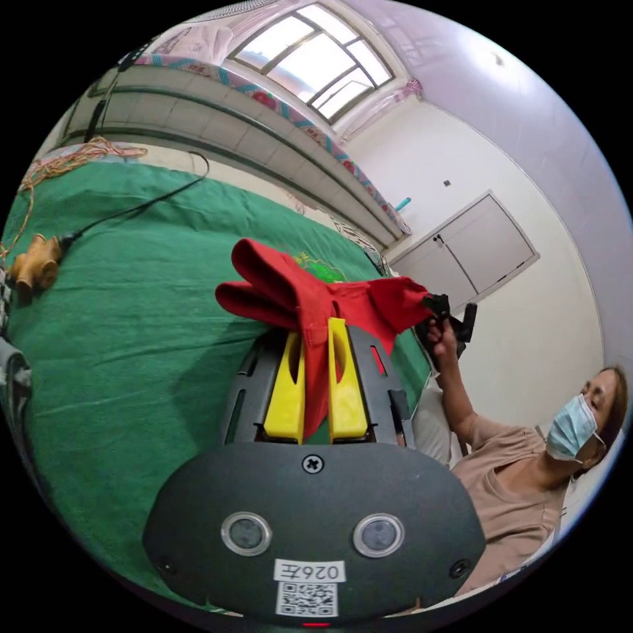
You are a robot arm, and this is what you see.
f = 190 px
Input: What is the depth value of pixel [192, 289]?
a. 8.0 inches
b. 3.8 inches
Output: a
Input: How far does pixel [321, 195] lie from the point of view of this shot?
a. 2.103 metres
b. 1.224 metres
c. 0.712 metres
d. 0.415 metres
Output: b
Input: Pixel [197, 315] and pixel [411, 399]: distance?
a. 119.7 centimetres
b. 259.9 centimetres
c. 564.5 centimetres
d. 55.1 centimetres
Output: d
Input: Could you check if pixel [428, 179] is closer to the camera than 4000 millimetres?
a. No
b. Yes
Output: b
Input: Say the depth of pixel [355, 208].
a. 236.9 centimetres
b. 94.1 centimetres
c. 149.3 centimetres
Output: c
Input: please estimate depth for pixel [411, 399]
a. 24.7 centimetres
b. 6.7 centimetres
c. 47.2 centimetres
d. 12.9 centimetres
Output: c
